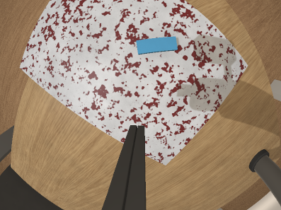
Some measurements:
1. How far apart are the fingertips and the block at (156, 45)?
Close to 0.142 meters.
